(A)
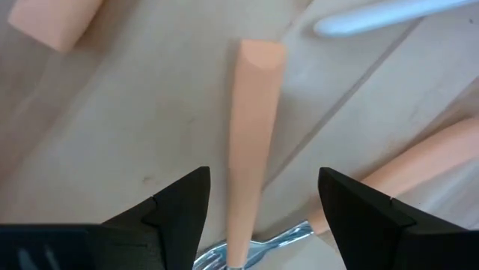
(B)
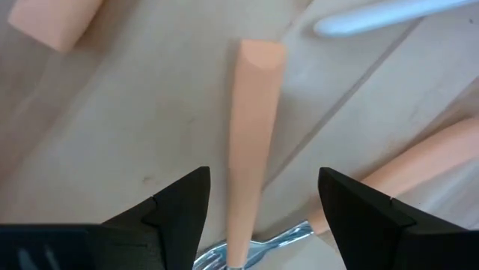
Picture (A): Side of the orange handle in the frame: right.
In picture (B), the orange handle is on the right.
